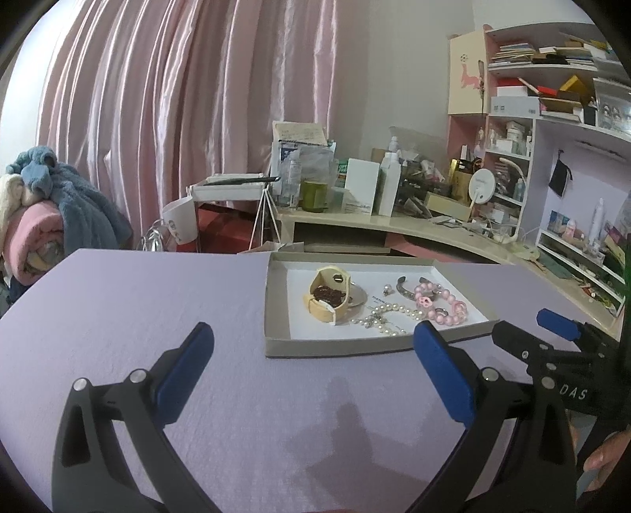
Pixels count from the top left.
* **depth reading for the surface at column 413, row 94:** 967 millimeters.
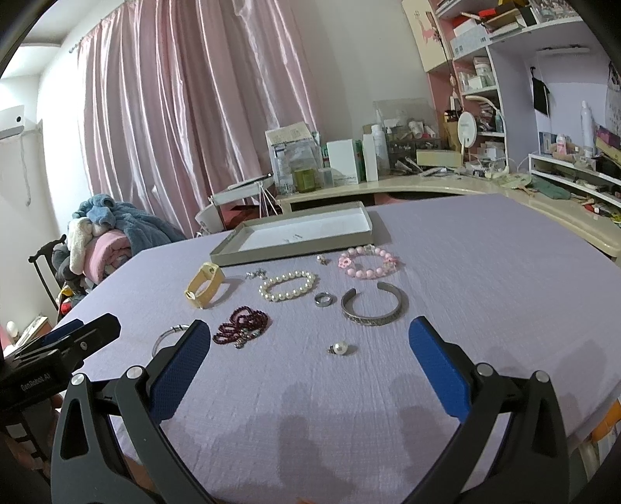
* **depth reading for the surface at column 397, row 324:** 219 millimeters.
